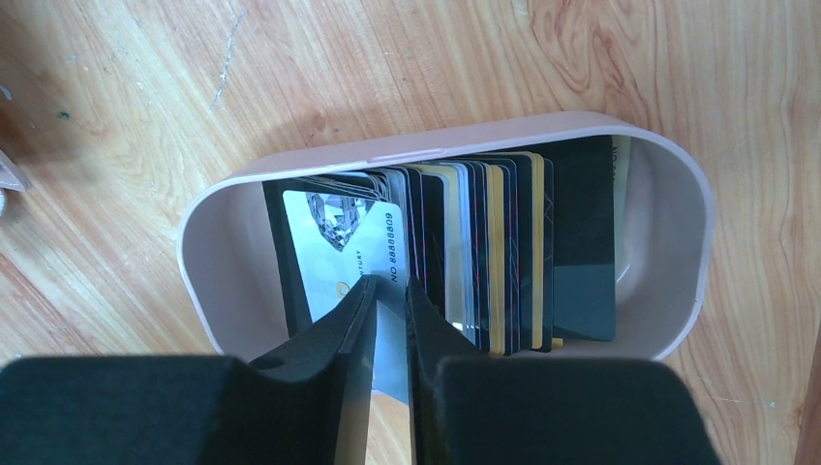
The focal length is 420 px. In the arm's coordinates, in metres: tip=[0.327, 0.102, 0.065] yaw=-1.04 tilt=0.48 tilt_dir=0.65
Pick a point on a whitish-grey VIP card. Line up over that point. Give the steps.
Whitish-grey VIP card: at (346, 228)
Going straight down, the gripper lands at: (400, 233)
Gap right in the image ≈ -0.017 m
Gap up in the image ≈ 0.019 m
Image right, in the arm's axes = (cos(yaw), sin(yaw)) = (cos(-1.04), sin(-1.04)) = (0.506, -0.862)
Image up, in the arm's axes = (-sin(yaw), cos(yaw)) = (0.862, 0.506)
Move = gap right × image right + gap up × image up = -0.017 × (0.506, -0.862) + 0.019 × (0.862, 0.506) = (0.008, 0.024) m
Goal = tip + move = (0.327, 0.102) + (0.008, 0.024) = (0.335, 0.126) m
Length of the move = √(0.008² + 0.024²) = 0.025 m
Lined up to begin with (within 0.02 m)? 0.025 ≥ 0.02, so no
